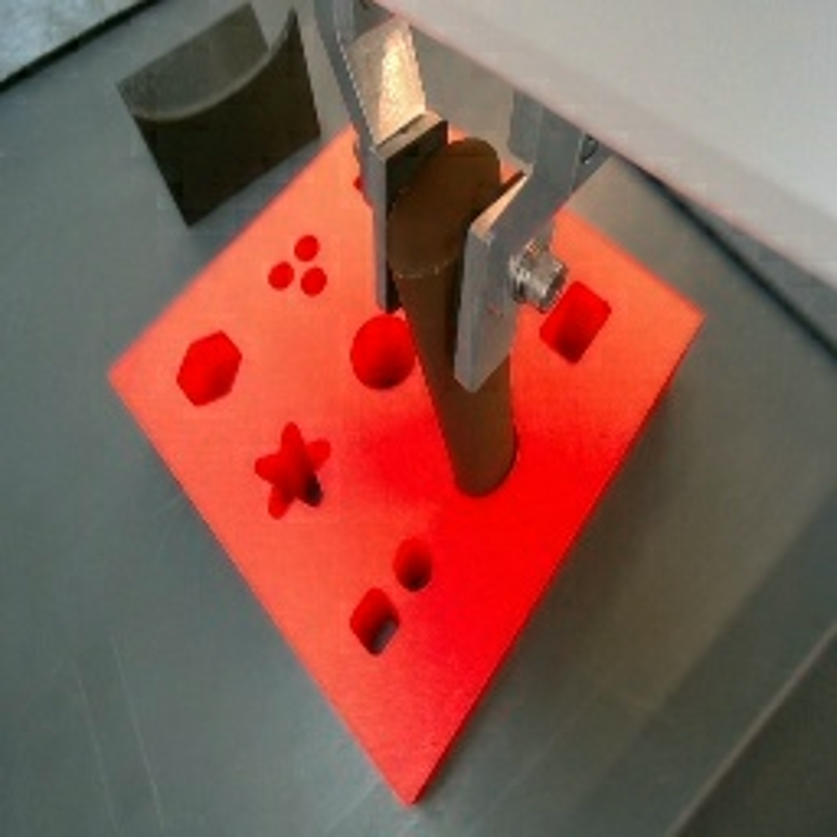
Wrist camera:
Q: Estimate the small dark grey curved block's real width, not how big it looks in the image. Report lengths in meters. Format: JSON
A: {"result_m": 0.116}
